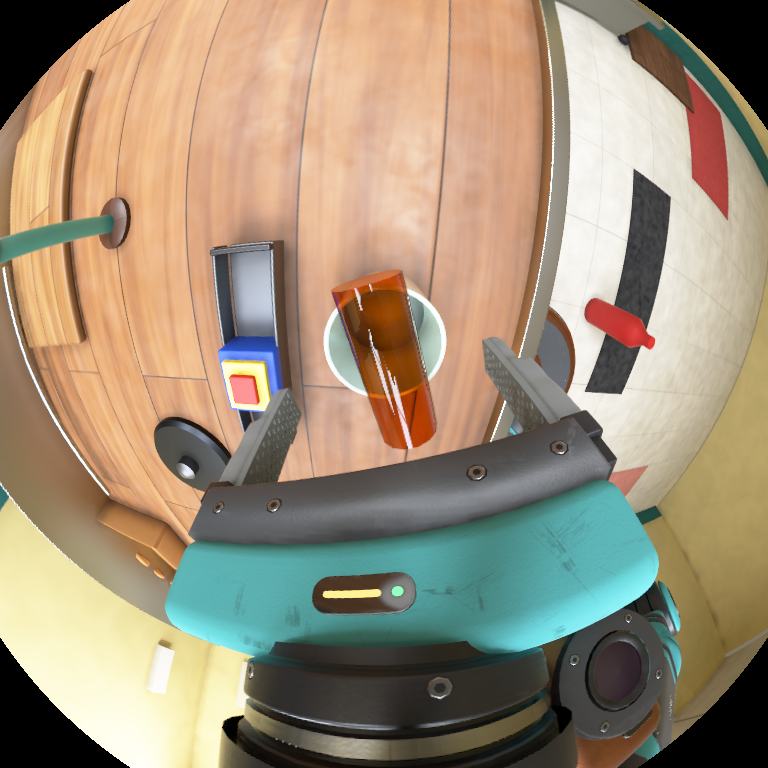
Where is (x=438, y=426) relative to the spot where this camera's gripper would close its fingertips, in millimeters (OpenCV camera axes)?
(67, 56, 188)

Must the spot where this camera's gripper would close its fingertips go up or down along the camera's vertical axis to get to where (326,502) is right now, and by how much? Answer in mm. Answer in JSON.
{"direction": "down", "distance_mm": 31}

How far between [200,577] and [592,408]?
2.041m

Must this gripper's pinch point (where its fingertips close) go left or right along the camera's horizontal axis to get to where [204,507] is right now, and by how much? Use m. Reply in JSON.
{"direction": "left", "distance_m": 0.056}

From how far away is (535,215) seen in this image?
0.213 metres

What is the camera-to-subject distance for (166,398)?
0.316 metres

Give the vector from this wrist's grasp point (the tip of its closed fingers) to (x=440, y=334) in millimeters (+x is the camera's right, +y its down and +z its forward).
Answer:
(39, -32, 39)

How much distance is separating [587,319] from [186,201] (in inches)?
63.65

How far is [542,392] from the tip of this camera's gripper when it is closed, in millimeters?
85

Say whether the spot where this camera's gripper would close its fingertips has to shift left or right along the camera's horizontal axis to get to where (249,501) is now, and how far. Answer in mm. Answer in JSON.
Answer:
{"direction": "left", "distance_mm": 38}

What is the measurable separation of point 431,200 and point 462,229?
4.0 centimetres

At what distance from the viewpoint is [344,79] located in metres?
0.143

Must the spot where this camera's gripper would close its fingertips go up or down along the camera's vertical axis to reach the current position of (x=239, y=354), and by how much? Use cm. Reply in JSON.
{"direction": "up", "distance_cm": 2.4}

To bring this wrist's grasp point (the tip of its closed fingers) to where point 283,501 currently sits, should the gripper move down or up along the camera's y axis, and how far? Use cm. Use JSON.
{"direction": "down", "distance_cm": 3.3}

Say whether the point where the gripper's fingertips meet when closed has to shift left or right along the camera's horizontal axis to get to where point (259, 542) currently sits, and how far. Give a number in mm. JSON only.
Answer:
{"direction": "left", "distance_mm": 31}

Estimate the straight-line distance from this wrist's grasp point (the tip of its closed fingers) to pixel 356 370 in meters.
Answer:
0.081

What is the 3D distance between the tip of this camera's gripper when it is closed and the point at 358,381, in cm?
6.8

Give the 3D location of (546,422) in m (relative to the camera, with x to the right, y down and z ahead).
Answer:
(0.053, 0.013, 0.080)

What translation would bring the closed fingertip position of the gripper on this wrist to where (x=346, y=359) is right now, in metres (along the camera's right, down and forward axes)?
(-0.032, -0.018, 0.076)

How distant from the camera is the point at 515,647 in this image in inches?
1.00
